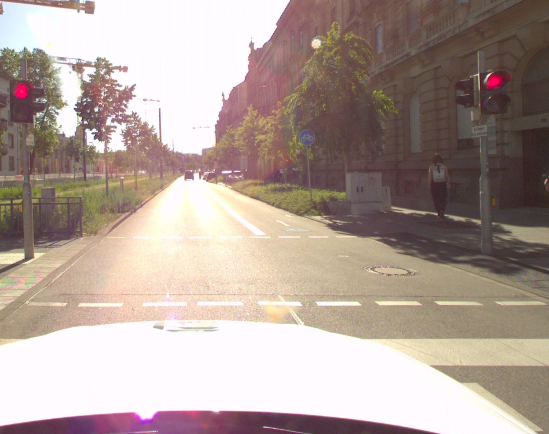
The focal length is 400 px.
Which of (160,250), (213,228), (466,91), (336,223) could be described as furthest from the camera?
(336,223)

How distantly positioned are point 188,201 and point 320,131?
8772 millimetres

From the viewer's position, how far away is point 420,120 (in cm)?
2005

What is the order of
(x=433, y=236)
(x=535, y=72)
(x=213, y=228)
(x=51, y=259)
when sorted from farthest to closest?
1. (x=535, y=72)
2. (x=213, y=228)
3. (x=433, y=236)
4. (x=51, y=259)

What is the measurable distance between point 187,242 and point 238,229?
7.28 feet

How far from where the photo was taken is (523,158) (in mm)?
15070

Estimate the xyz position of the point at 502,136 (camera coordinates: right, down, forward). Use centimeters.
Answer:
(719, -271, 1499)

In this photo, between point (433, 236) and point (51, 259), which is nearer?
point (51, 259)

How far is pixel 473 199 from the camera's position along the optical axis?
54.6 feet

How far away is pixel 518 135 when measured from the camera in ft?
49.2

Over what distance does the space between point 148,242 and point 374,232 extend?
5663 millimetres

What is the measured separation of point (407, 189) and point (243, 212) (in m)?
9.31

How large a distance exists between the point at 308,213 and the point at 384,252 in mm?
6680

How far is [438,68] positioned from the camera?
58.7 feet

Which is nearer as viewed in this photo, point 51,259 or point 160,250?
point 51,259

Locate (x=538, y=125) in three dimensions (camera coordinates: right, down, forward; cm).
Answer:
(766, -282, 1397)

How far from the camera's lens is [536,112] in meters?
14.3

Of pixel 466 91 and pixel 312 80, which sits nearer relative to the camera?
pixel 466 91

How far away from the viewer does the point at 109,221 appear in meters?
10.9

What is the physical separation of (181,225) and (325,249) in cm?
456

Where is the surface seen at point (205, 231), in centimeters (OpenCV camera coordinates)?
(-184, 39, 1021)

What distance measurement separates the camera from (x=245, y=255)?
758cm

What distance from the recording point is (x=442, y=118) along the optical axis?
18150 mm
